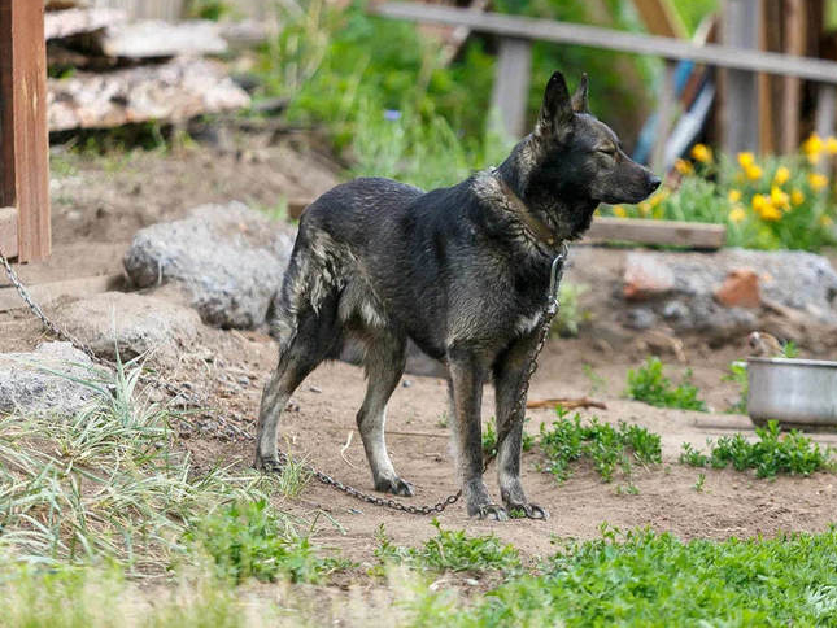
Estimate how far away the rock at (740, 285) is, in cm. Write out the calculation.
Opposite edges: (713, 295), (761, 295)
Physical size ≈ 32.5 cm
Size in the image = 761 − 713 = 48 px
Focal length ≈ 2660 px
Depth = focal length × physical size ÷ size in the image = 2660 × 32.5 ÷ 48 = 1801.0 cm
